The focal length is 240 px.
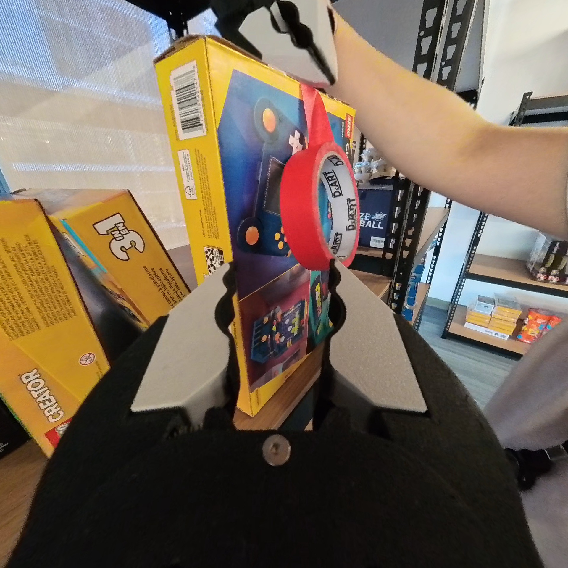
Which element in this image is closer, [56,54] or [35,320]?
[35,320]

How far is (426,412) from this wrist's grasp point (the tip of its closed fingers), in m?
0.11

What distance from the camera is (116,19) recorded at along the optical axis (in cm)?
50.6

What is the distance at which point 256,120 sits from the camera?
14.6 cm

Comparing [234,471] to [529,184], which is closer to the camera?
[234,471]

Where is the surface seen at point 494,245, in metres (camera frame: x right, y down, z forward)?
(1.985, -0.366, 2.244)

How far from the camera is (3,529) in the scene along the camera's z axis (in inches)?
5.93

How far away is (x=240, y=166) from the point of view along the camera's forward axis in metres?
0.14

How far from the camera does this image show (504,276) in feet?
6.04

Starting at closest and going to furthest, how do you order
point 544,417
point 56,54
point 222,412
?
1. point 222,412
2. point 544,417
3. point 56,54

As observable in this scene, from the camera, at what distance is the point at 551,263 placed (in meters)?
1.67

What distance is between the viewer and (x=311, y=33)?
0.573 ft

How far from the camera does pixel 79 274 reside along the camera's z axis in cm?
18.9

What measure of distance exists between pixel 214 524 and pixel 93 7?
0.82 meters

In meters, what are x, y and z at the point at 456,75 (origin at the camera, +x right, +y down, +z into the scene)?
(0.326, -0.395, 0.452)

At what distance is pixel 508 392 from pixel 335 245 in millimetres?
236

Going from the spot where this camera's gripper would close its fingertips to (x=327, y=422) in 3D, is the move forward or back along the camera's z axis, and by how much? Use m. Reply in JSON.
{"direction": "back", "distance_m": 0.095}

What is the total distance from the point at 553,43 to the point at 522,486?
2.91 meters

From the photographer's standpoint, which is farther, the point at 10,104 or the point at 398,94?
the point at 10,104

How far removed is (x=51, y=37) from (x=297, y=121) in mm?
617

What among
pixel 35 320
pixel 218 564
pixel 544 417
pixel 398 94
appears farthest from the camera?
pixel 398 94

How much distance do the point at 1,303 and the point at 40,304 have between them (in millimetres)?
17

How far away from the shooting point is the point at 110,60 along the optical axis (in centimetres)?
51.6

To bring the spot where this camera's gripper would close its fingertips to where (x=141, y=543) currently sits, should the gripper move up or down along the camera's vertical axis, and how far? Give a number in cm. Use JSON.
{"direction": "down", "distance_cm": 5.7}

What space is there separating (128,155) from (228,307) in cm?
68.1

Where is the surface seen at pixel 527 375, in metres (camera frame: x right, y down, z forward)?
(0.238, 0.089, 0.232)

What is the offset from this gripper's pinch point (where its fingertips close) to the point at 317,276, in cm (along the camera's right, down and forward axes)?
(3.7, 0.6, 10.3)
